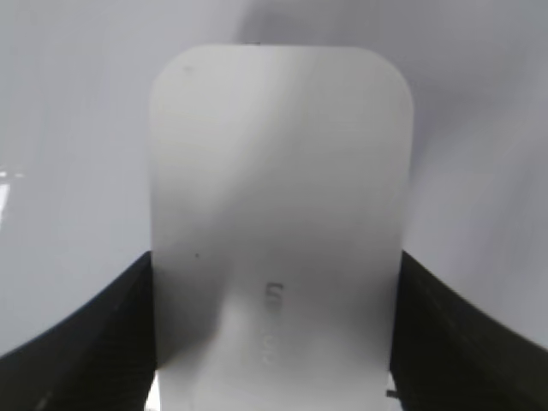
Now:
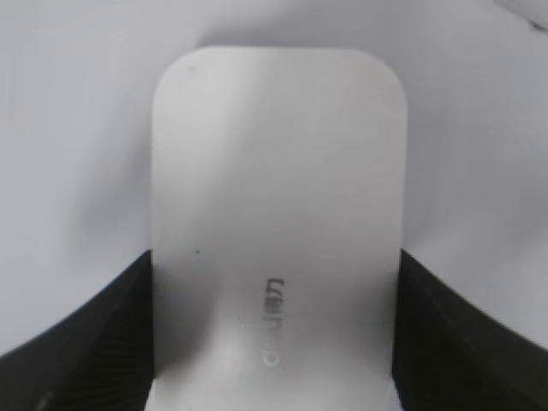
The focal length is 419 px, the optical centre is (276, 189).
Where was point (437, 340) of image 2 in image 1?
on the gripper
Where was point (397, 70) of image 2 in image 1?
[446, 25]
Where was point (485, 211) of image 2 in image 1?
[525, 136]
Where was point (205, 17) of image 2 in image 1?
out of view
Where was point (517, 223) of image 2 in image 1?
out of view
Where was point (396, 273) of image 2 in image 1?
on the gripper
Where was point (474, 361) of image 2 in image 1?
on the gripper
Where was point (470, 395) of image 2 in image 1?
on the gripper
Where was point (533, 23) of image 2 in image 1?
out of view
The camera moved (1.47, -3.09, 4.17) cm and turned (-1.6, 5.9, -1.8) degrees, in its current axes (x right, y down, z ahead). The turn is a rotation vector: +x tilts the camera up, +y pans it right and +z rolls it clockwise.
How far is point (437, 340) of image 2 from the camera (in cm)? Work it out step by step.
Same point in image 1: it moves with the camera, so can't triangulate
Depth by eye ≈ 8.3 cm
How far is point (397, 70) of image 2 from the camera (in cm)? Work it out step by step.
Same point in image 1: (446, 25)
Lens distortion: small
Without the rotation = (446, 25) rotated by (1.6, -5.9, 1.8) degrees = (404, 22)
Parallax in y = 22 - 70 = -48 px
Pixels from centre = 22 - 189 = -167 px
Depth = (focal length * move down - pixels from centre * move ahead) / parallax = (419 * (-3.09) - (-167) * 4.17) / (-48) = (-1294.71 - (-696.39)) / (-48) = -598.32 / (-48) = 12.5 cm
